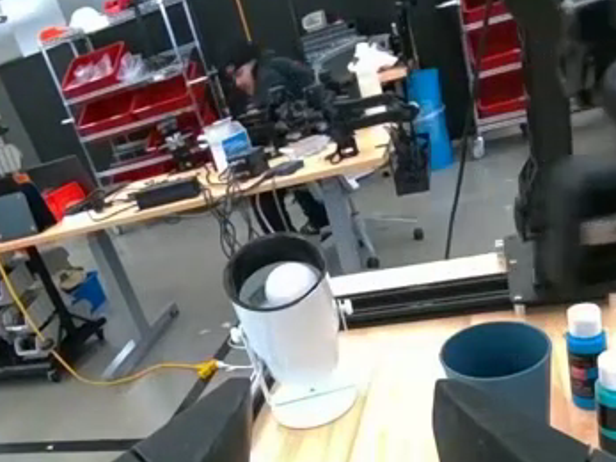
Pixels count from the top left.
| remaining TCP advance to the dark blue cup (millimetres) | 347 |
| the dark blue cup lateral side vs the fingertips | right |
